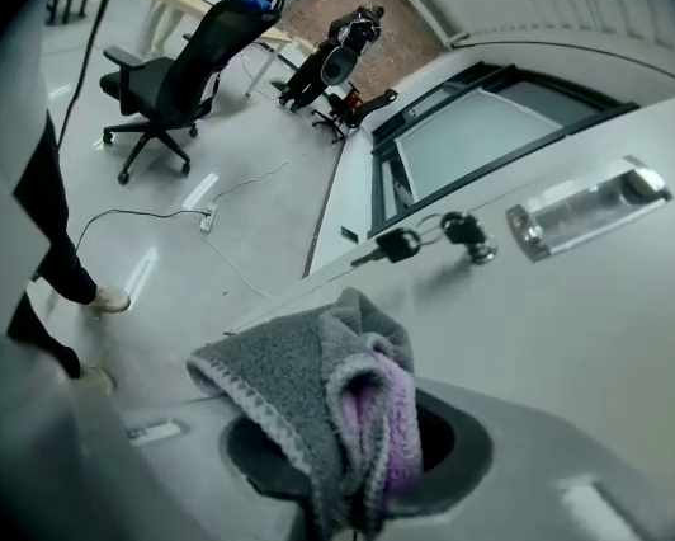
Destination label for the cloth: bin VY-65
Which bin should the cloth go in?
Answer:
Bin VY-65
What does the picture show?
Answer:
A grey and purple cloth is in front of a white surface with keys in a lock, with people and office chairs in the room behind.
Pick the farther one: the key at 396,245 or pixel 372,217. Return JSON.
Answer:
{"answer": "pixel 372,217"}
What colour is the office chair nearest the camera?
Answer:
Black
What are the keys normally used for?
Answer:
They are used to lock and unlock things.
